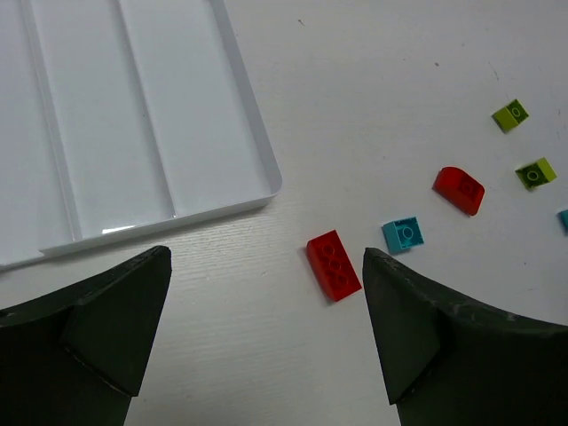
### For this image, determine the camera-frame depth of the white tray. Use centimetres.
Maybe 33.3 cm.

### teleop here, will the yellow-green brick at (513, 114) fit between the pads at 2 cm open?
No

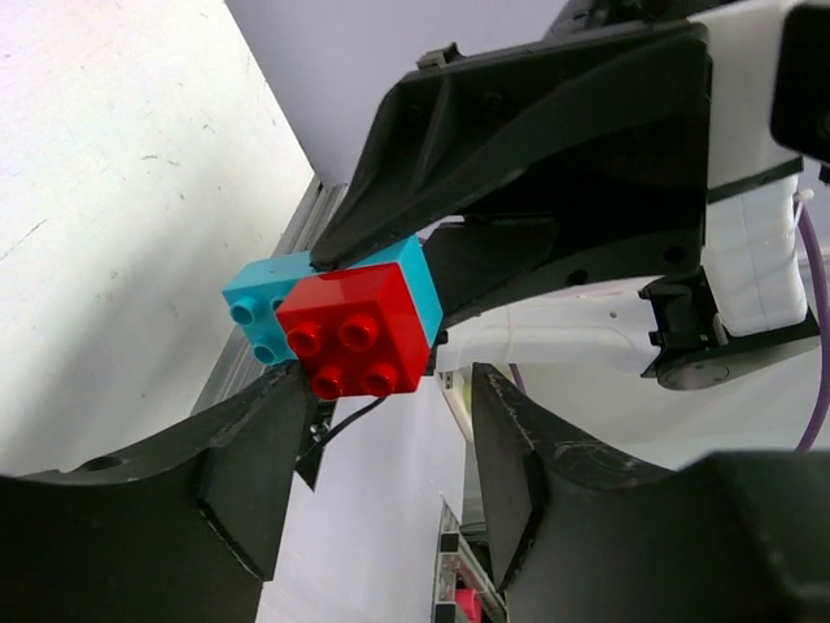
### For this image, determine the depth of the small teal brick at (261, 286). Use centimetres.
Maybe 15.6 cm.

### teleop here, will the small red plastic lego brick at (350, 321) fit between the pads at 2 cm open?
No

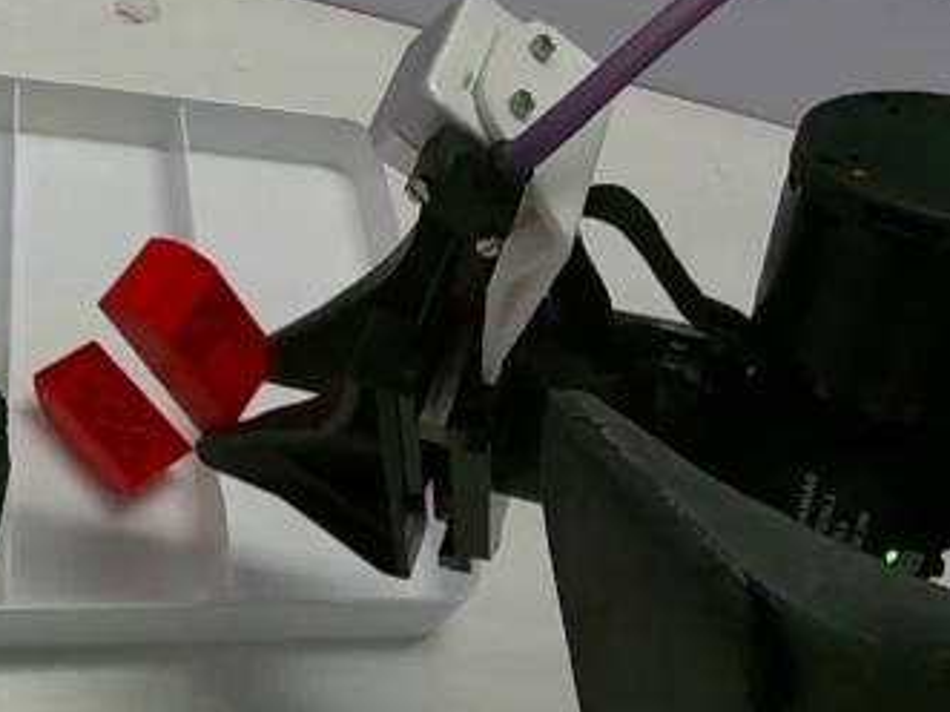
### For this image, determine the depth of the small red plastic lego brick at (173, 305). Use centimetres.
Maybe 34.4 cm.

